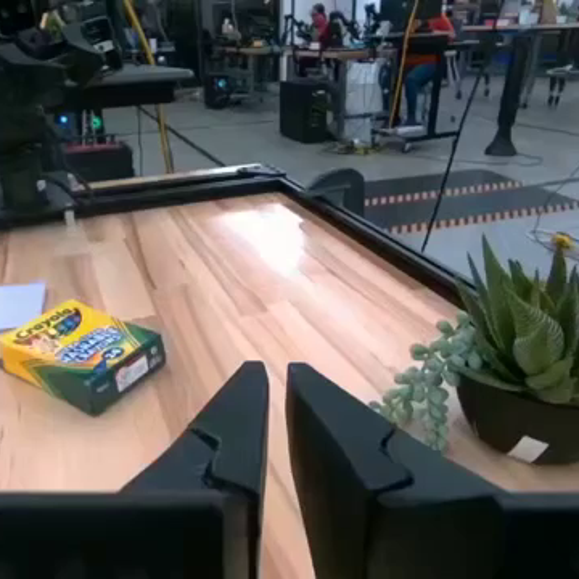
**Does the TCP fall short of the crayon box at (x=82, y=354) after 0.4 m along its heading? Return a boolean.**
false

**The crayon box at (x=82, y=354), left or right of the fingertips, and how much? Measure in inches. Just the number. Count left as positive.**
4.6

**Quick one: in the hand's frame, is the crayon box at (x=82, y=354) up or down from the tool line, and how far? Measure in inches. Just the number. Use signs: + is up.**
-4.5

